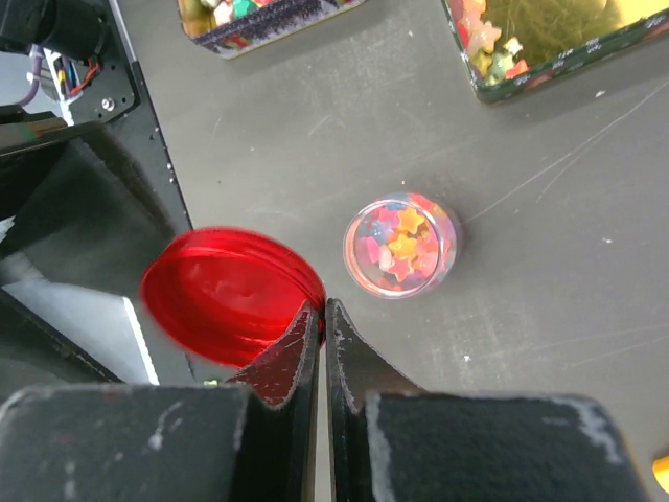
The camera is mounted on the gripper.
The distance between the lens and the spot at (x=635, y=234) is 31.3 cm.
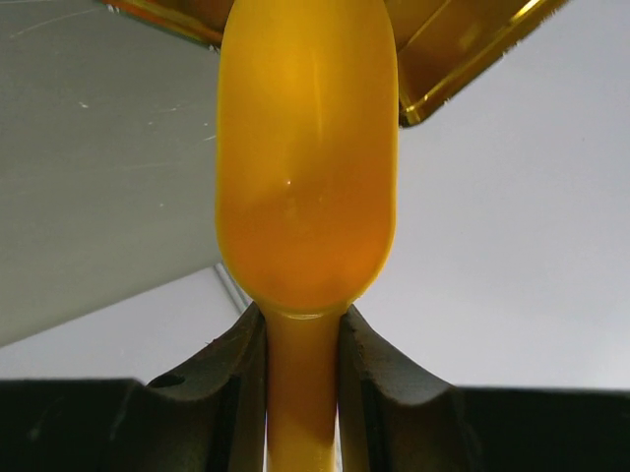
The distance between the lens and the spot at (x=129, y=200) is 38.0 cm.
